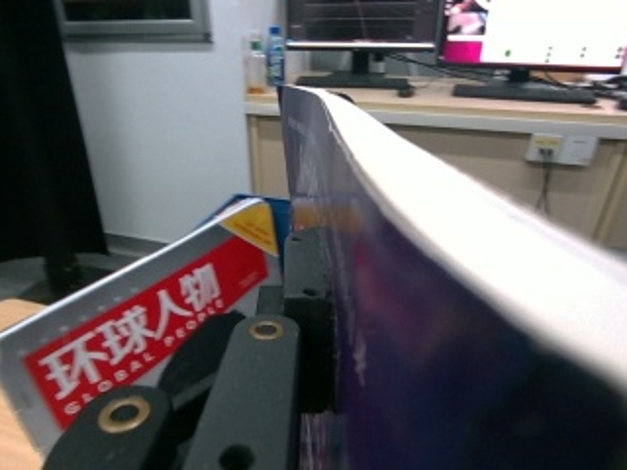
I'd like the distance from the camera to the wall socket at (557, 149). 1.29 m.
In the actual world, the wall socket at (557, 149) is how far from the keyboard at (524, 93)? 0.26 m.
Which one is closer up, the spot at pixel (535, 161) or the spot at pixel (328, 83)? The spot at pixel (535, 161).
